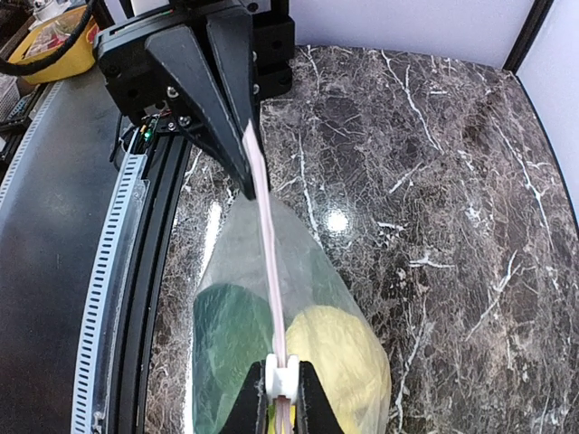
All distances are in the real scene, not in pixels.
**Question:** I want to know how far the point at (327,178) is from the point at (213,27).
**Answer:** 0.363m

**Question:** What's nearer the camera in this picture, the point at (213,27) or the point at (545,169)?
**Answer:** The point at (213,27)

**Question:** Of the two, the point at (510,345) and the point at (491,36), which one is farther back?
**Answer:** The point at (491,36)

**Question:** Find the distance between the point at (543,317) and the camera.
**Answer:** 0.338m

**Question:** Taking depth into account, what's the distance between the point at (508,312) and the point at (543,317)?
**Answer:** 0.073m

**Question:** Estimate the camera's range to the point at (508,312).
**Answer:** 0.350m

